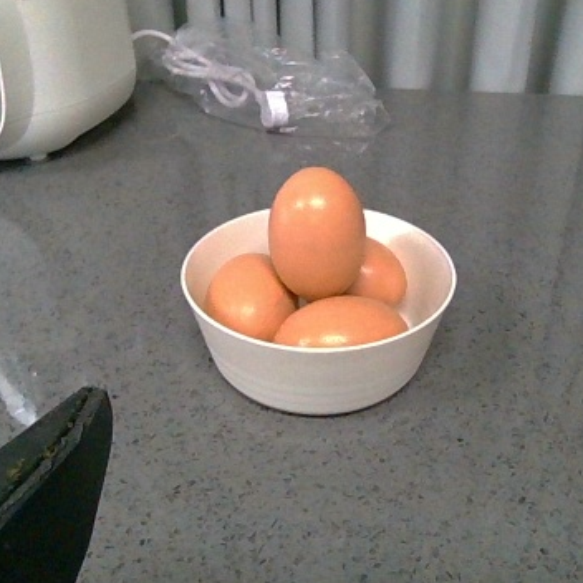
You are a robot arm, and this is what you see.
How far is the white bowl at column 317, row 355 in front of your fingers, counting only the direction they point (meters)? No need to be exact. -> Approximately 0.11 m.
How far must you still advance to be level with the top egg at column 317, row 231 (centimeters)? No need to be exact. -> Roughly 16 cm.
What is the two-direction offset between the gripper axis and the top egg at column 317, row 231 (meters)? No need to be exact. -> Left: 0.01 m, down: 0.05 m.
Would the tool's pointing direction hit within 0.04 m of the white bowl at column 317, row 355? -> nope
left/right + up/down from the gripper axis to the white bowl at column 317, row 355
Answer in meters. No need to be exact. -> Left: 0.01 m, down: 0.08 m.
